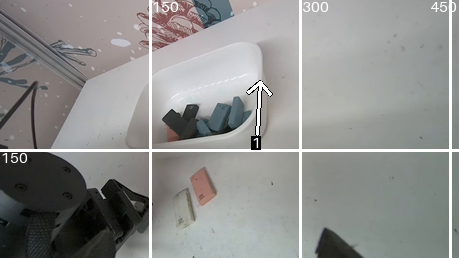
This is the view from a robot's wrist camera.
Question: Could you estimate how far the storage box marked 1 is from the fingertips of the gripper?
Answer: 21.0 cm

